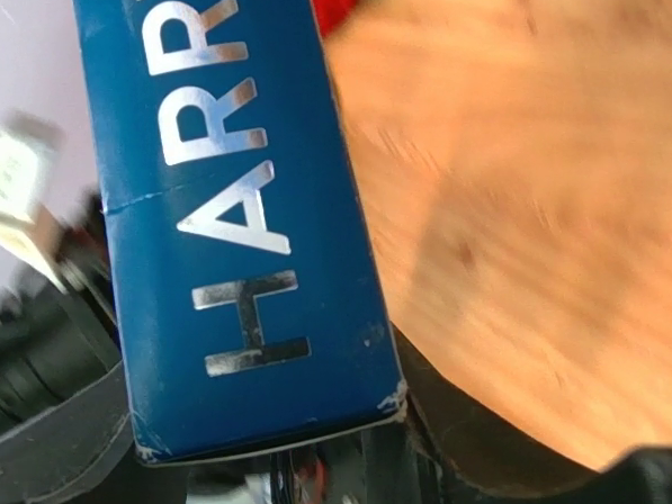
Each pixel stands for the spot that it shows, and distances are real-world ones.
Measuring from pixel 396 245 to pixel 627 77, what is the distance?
19.7cm

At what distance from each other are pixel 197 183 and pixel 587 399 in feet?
1.100

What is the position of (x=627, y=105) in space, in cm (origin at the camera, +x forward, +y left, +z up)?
(37.6, -14.5, 7.4)

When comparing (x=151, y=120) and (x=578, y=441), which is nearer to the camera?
(x=151, y=120)

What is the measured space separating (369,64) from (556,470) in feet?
1.689

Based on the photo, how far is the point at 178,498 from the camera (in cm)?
12.0

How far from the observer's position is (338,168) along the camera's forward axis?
0.097 meters

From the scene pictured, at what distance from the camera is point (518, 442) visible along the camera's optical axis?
0.086 metres

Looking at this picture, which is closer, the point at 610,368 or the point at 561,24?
the point at 610,368

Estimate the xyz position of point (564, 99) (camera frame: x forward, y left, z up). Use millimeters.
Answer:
(409, -124, 84)

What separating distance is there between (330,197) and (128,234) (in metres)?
0.027

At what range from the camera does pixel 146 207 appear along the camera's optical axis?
9.4 cm

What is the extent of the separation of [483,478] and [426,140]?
1.460 feet

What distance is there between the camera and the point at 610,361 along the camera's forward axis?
37.4 cm

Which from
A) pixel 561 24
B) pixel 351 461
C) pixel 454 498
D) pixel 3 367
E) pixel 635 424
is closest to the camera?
pixel 454 498

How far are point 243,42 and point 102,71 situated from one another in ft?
0.065

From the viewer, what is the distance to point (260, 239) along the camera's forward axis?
94 mm

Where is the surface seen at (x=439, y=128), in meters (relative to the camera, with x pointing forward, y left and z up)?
(0.493, -0.068, 0.083)

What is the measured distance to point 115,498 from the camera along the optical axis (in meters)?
0.077

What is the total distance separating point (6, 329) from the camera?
343 millimetres

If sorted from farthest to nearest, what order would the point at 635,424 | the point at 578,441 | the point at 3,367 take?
1. the point at 578,441
2. the point at 635,424
3. the point at 3,367

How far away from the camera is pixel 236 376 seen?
0.297 feet

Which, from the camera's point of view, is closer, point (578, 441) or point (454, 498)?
point (454, 498)
